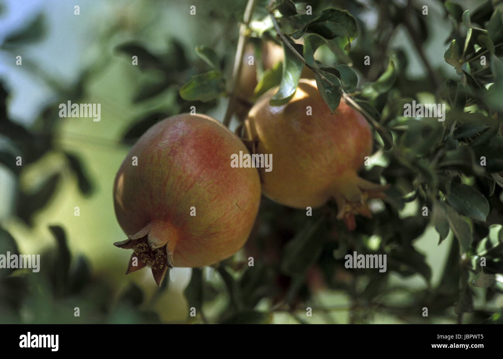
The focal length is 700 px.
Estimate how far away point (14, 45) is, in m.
0.58
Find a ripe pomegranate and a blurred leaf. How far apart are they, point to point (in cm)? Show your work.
Ripe pomegranate: at (183, 195), depth ≈ 39.4 cm
Blurred leaf: at (60, 262), depth ≈ 51.9 cm
Difference in the image plane ≈ 11.6 cm
Depth difference = 51.9 - 39.4 = 12.5 cm
Straight-line distance = √(difference in the image plane² + depth difference²) = √(11.6² + 12.5²) = 17.1 cm
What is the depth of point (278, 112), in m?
0.43
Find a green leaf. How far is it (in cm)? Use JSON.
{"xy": [331, 25], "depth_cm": 40.2}
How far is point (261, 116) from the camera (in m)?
0.44
